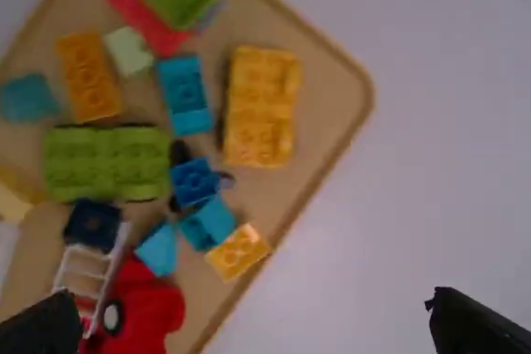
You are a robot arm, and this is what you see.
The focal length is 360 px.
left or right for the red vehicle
Left.
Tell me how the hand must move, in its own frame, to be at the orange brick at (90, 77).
Left by 0.126 meters, up by 0.020 meters, forward by 0.211 meters.
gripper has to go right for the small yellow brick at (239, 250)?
No.
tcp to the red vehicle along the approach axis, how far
0.125 meters.
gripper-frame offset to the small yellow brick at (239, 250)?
Left by 0.014 meters, down by 0.115 meters, forward by 0.174 meters.
